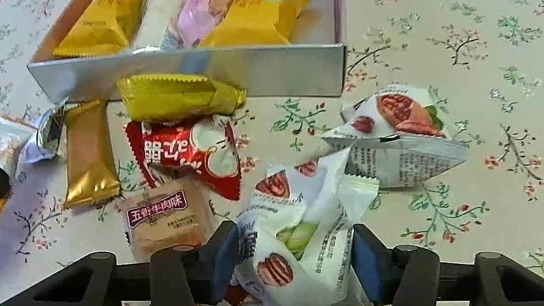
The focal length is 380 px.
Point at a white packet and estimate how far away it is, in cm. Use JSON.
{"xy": [397, 136], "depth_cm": 18.7}
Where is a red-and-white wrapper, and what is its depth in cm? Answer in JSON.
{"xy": [200, 147], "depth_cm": 20.5}
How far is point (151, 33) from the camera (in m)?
0.281
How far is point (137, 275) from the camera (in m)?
0.083
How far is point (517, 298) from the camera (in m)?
0.071
